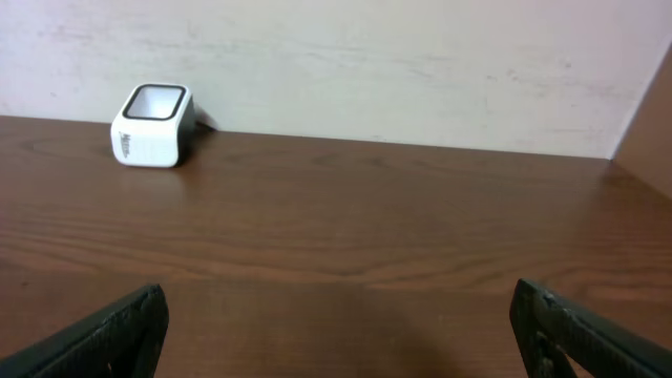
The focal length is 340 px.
please estimate depth for the scanner at column 153, row 126
A. 0.445 m
B. 0.638 m

A. 0.445 m

please estimate depth for point column 295, row 314
A. 0.476 m
B. 0.795 m
C. 0.285 m

C. 0.285 m

please estimate depth for point column 374, row 351
A. 0.262 m
B. 1.570 m
C. 0.864 m
D. 0.476 m

A. 0.262 m

please estimate depth for point column 92, row 248
A. 0.157 m
B. 0.035 m
C. 0.075 m
D. 0.332 m

D. 0.332 m

please estimate depth for point column 470, row 270
A. 0.345 m
B. 0.161 m

A. 0.345 m

please estimate depth for point column 219, row 338
A. 0.261 m
B. 0.689 m
C. 0.161 m
D. 0.424 m

A. 0.261 m

Which has the larger depth value, point column 635, row 103 or point column 196, row 320?
A. point column 635, row 103
B. point column 196, row 320

A. point column 635, row 103

